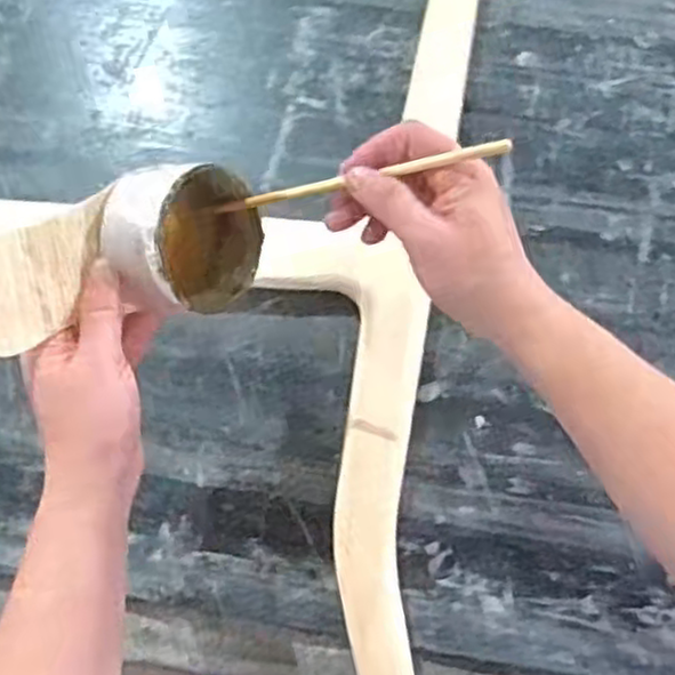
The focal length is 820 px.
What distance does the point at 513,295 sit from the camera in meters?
0.388

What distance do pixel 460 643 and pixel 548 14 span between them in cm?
51.0

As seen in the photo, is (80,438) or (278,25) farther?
(278,25)

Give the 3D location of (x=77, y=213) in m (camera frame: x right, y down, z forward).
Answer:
(-0.138, -0.066, 0.434)

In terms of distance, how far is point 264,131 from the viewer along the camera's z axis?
680 millimetres

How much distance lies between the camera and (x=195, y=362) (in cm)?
63.8

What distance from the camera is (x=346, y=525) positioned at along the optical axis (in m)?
0.580

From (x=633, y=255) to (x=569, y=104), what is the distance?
0.457 ft

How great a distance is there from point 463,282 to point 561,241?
0.904 ft

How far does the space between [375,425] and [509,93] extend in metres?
0.303

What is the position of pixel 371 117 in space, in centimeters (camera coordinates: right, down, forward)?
(2.9, -18.5, 67.8)

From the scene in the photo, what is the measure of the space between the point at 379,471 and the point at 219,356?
154 mm

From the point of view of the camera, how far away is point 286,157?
678mm

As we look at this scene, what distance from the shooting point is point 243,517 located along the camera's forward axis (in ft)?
1.986

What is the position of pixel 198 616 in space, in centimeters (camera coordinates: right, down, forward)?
(-9.9, 19.8, 60.0)

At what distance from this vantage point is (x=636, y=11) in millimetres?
690

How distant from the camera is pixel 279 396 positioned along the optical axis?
24.76 inches

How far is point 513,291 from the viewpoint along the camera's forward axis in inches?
15.26

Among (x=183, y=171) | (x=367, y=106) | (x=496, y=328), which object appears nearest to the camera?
(x=496, y=328)

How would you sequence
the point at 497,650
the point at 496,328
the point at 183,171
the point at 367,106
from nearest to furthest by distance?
1. the point at 496,328
2. the point at 183,171
3. the point at 497,650
4. the point at 367,106

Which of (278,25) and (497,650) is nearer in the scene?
(497,650)

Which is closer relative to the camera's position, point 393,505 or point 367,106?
point 393,505

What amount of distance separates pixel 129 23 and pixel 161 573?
460 mm
